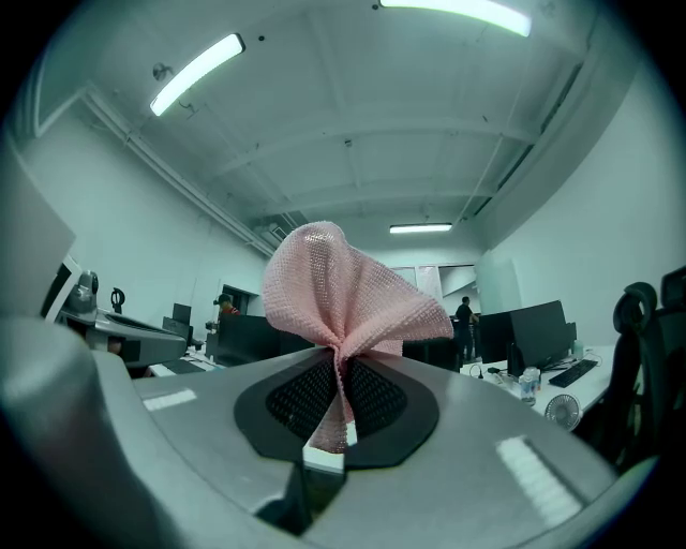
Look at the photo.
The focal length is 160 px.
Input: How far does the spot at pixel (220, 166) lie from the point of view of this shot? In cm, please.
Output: 198.3 cm
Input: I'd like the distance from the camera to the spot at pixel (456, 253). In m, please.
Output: 3.223 m
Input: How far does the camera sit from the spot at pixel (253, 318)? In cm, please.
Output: 93.9 cm
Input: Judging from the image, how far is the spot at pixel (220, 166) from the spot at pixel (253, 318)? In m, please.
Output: 2.641 m
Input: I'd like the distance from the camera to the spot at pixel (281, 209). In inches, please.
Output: 128.8 in
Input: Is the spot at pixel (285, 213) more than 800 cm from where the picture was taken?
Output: no
